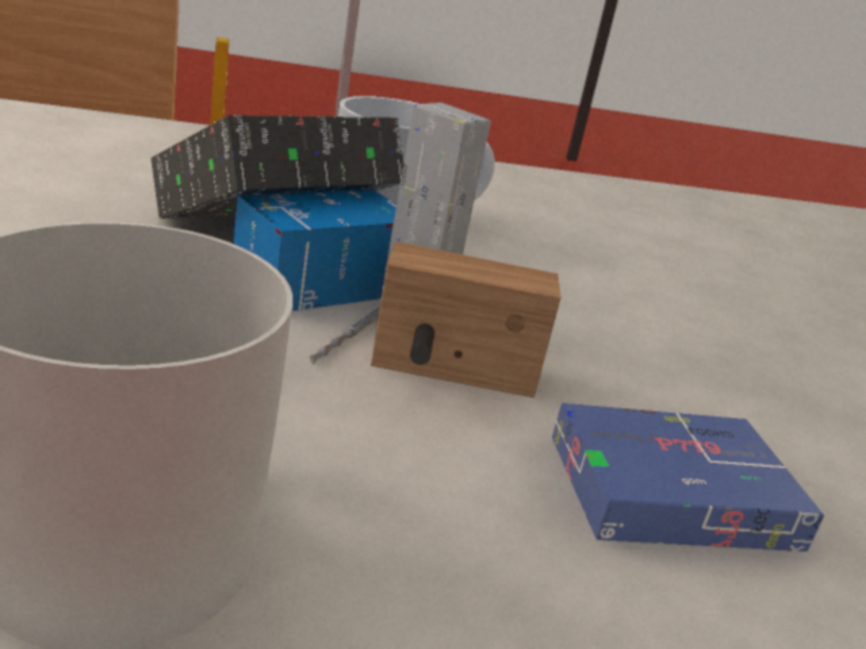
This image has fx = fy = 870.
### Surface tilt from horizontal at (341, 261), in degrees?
90 degrees

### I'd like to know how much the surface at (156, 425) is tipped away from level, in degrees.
89 degrees

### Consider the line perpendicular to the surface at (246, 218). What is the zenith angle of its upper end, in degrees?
90 degrees

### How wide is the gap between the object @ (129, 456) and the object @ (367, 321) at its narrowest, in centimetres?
8.7 centimeters

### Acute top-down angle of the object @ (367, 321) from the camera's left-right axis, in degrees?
66 degrees

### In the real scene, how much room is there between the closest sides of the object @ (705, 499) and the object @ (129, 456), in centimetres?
13.5 centimeters

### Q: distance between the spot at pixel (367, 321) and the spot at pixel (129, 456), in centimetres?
26.1 centimeters

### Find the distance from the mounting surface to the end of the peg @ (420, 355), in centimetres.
2.6 centimeters

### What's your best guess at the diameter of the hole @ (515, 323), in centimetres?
1.0 centimeters

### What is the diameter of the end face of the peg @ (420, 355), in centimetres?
1.0 centimeters

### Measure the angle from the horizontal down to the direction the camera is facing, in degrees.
26 degrees

